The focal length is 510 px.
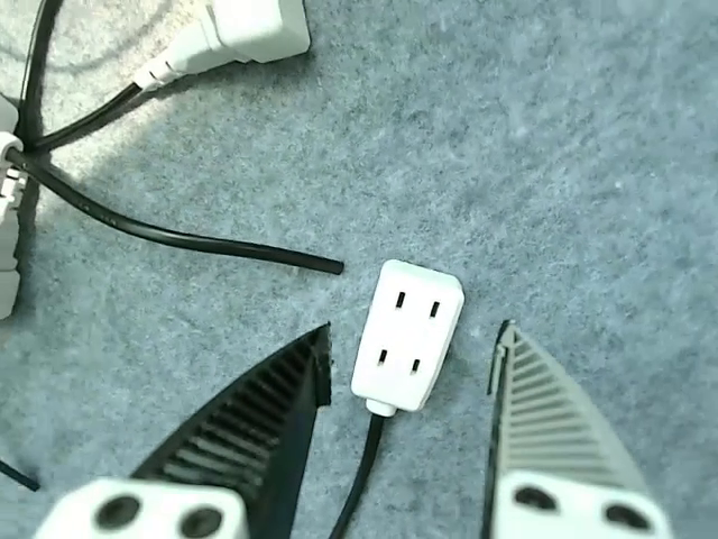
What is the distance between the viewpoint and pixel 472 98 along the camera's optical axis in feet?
0.58

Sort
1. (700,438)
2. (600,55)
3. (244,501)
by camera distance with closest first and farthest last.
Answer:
(244,501), (600,55), (700,438)

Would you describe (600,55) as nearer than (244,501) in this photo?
No

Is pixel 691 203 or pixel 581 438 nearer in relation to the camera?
pixel 581 438

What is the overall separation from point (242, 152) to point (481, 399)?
0.13 metres

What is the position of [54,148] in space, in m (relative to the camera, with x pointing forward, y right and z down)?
(0.190, -0.114, -0.045)

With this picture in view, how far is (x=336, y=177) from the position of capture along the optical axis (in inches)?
7.30

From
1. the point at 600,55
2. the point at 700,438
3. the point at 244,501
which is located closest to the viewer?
the point at 244,501

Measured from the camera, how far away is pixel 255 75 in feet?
0.59

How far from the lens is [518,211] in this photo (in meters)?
0.18

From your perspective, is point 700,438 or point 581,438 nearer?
point 581,438

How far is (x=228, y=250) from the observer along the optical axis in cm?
16.9

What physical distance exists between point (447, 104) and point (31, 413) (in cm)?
20.7

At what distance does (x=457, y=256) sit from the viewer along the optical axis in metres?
0.19

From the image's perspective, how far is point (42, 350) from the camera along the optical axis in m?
0.20

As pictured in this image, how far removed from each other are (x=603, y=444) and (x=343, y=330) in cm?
12.0

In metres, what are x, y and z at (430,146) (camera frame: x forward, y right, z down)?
(0.181, 0.025, -0.044)

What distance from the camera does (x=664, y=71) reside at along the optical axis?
172 millimetres

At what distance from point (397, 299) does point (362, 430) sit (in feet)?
0.21

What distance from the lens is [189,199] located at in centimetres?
19.1

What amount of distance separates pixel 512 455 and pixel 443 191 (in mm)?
116

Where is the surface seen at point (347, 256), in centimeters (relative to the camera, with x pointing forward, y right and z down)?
(19.1, -0.5, -0.5)

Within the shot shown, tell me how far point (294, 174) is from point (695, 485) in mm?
198
